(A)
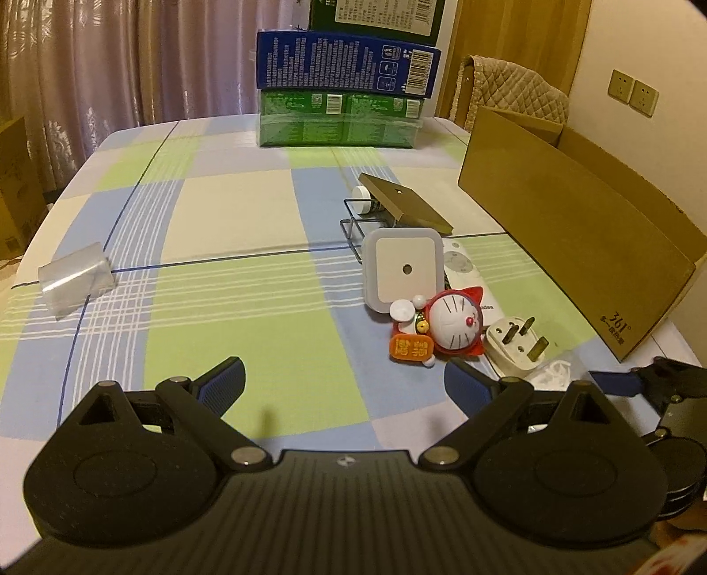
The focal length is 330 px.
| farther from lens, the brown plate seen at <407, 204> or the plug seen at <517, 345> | the brown plate |
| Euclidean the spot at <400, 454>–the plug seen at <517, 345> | 21 centimeters |
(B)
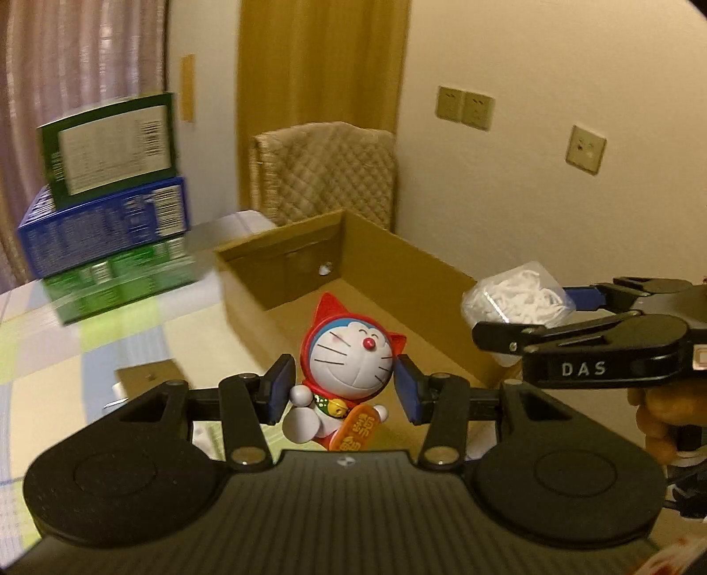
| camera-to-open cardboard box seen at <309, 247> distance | 48 centimeters |
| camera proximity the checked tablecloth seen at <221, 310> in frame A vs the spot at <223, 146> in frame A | the checked tablecloth seen at <221, 310> in frame A |
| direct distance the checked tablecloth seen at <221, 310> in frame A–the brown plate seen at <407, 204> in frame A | 22 centimeters |
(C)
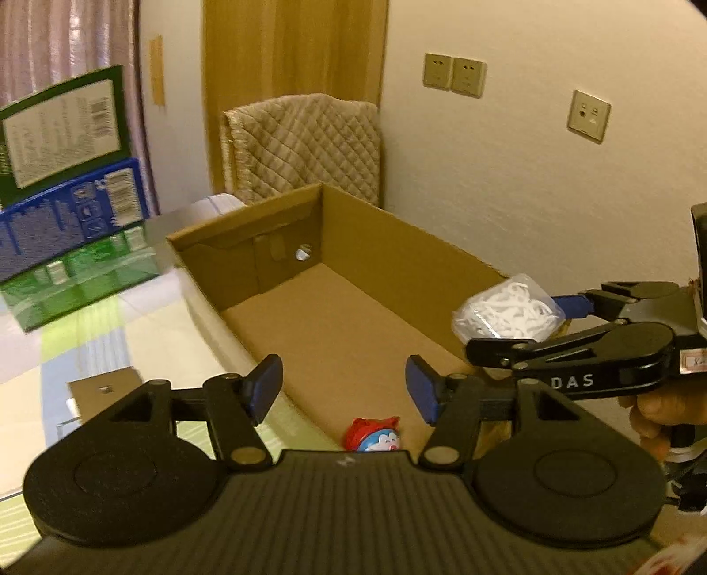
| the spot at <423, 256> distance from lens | 34 centimeters |
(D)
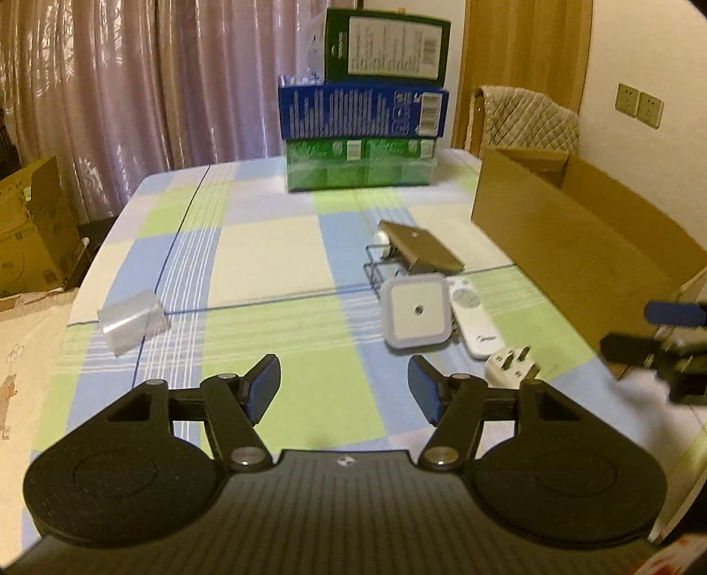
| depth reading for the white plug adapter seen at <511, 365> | 27 centimeters |
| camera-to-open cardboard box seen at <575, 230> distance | 30 centimeters |
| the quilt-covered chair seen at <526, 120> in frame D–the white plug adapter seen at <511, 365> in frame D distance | 75 centimeters |
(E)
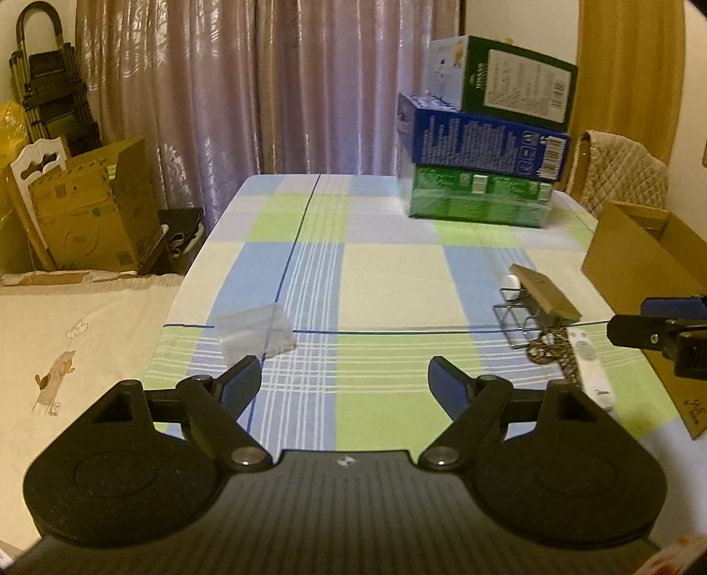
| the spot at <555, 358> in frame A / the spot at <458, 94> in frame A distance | 68 centimeters |
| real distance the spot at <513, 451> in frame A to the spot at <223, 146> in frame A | 54 centimeters |
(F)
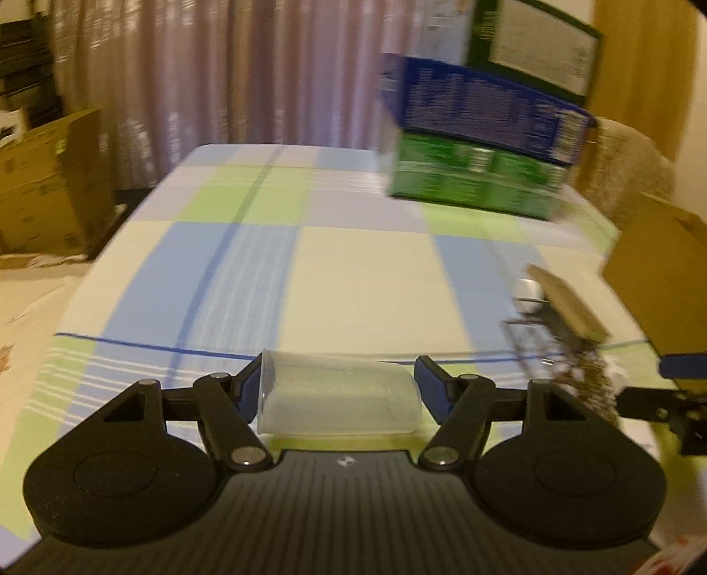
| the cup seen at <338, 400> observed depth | 13 centimeters |
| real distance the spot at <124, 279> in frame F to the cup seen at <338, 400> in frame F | 25 centimeters |
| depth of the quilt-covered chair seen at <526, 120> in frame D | 71 centimeters |
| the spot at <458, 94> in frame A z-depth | 67 centimeters |
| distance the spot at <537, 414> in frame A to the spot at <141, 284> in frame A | 30 centimeters |
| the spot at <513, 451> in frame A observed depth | 6 centimeters |
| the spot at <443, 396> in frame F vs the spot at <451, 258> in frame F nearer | the spot at <443, 396> in frame F |
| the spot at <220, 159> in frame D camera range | 139 centimeters |
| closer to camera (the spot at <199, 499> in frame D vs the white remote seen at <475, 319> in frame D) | the spot at <199, 499> in frame D |
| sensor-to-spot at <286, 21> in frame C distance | 54 centimeters |
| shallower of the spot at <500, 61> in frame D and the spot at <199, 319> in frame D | the spot at <199, 319> in frame D |
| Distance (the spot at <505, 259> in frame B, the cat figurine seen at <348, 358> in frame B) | 80 centimeters |
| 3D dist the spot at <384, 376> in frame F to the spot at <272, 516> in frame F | 10 centimeters |
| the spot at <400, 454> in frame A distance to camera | 6 centimeters |
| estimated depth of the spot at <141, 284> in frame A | 26 centimeters |
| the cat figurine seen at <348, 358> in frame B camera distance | 13 centimeters |
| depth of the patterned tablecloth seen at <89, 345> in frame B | 38 centimeters |
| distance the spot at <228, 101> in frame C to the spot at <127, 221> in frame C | 35 centimeters |
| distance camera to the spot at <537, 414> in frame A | 8 centimeters |
